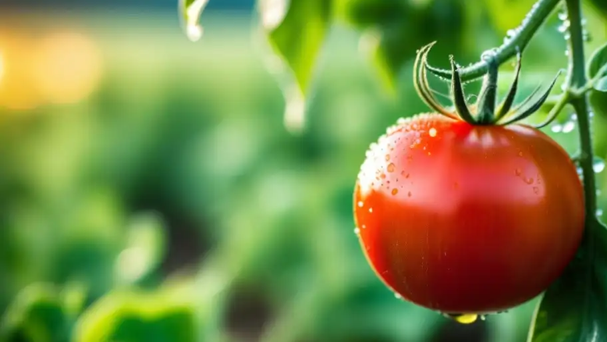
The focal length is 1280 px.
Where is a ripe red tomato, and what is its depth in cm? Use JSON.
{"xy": [468, 212], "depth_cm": 39.5}
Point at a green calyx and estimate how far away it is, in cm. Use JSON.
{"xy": [484, 97], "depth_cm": 40.1}
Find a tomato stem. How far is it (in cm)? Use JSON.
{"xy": [488, 93], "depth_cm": 40.0}
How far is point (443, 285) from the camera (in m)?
0.398
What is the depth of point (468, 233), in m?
0.396
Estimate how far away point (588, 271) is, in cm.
41.8
